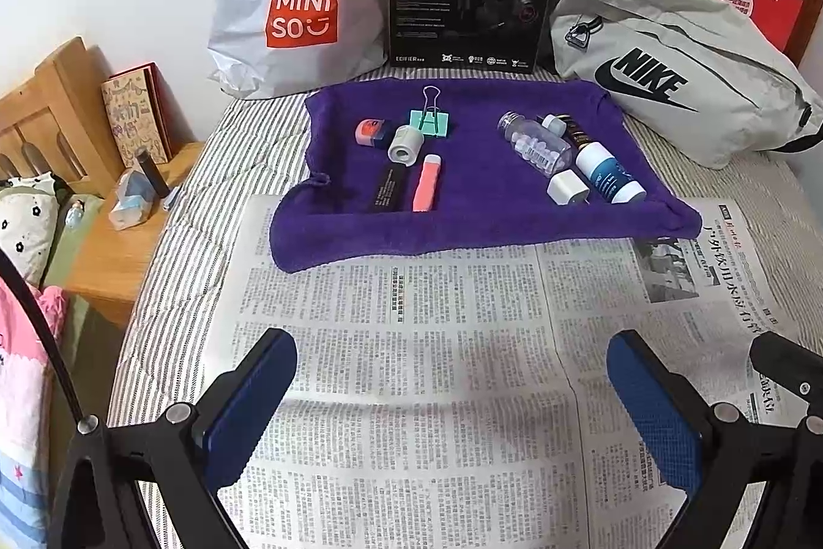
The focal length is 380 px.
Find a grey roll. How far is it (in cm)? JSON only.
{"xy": [404, 145], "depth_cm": 35.2}
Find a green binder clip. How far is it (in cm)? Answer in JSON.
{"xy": [431, 122], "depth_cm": 39.7}
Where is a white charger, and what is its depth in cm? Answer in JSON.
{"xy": [565, 187], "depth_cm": 33.4}
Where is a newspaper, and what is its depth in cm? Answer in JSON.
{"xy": [432, 351], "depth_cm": 26.1}
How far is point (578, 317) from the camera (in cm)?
28.4
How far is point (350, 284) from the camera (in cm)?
29.2
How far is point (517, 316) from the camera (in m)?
0.284
